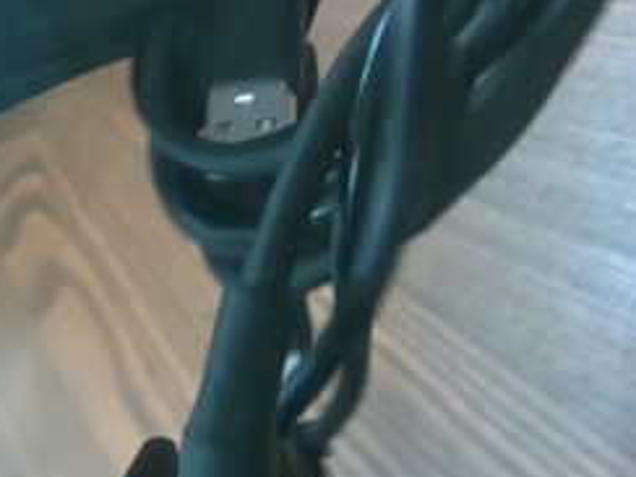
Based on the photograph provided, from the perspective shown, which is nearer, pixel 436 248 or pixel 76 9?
pixel 76 9

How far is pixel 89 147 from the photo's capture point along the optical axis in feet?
1.934

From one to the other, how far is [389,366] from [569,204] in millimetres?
82

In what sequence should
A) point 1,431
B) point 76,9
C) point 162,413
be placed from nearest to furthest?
1. point 76,9
2. point 162,413
3. point 1,431

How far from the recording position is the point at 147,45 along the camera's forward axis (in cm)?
13.1

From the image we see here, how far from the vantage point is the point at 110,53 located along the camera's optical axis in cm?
13.5

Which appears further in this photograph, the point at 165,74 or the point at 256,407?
the point at 165,74

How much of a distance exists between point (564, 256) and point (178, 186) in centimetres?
16.3

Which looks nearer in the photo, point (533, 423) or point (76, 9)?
point (76, 9)

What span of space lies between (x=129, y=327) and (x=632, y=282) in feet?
0.935

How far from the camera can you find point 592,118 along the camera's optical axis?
26.9 centimetres

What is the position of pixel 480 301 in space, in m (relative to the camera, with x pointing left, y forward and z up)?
(-0.051, 0.277, -0.019)

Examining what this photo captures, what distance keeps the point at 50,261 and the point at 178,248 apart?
0.563ft

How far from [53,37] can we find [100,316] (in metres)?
0.375

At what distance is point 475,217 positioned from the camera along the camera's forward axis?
11.45 inches

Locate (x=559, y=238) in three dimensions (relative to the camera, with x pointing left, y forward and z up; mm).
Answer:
(-71, 263, 1)

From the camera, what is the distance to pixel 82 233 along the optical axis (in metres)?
0.547

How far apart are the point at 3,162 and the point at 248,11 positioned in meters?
0.678

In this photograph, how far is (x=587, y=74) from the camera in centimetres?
27.6

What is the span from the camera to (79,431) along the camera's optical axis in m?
0.454

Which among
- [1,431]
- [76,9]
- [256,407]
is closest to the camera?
[256,407]

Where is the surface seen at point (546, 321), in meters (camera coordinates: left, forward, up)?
(-0.065, 0.257, -0.024)

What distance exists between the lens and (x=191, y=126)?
125mm
